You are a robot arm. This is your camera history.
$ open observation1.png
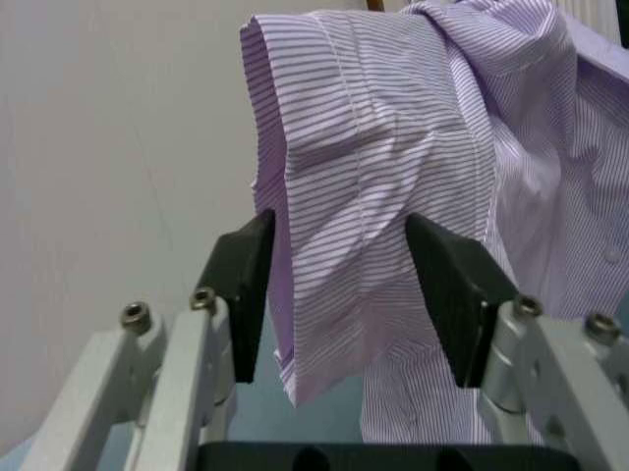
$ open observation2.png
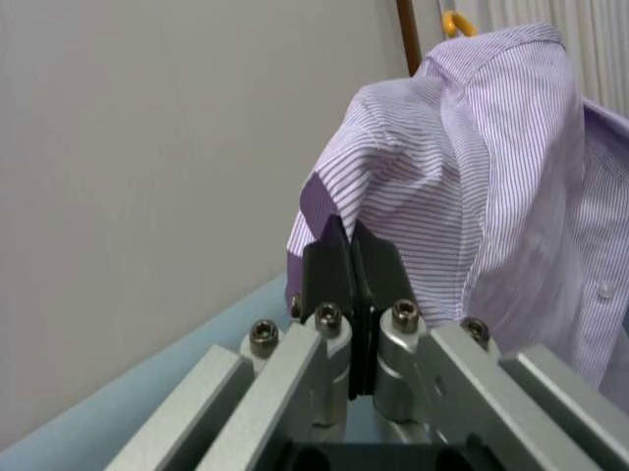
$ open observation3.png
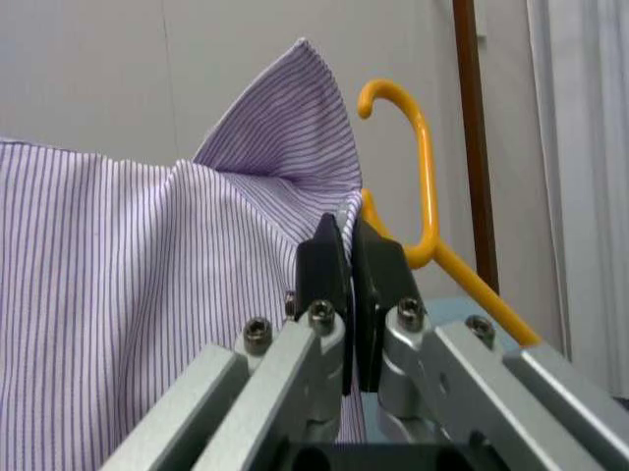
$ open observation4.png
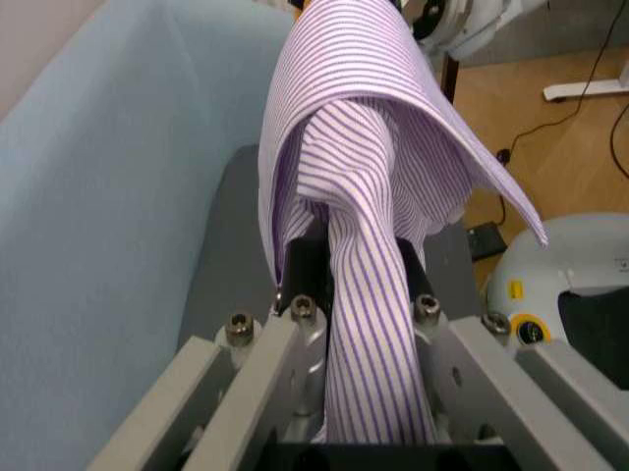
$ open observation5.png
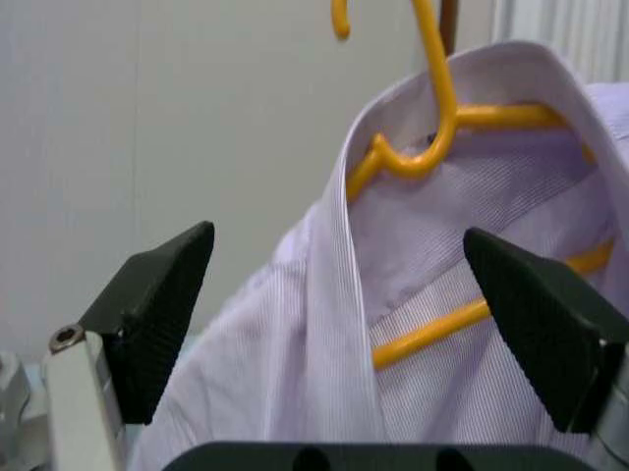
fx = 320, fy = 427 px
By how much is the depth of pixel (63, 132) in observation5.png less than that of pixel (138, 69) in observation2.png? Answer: 11.6cm
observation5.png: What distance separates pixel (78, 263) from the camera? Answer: 49.0cm
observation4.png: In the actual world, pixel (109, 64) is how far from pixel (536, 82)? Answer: 162.5cm
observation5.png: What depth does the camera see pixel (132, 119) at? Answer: 51.4cm
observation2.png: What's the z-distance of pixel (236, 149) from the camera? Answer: 70.8cm
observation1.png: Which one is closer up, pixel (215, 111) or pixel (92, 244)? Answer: Pixel (92, 244)
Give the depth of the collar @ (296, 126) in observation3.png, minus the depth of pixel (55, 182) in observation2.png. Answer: -31.8cm
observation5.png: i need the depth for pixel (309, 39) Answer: 69.1cm
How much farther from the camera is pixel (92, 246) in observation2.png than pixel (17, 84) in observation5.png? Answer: 9.1cm
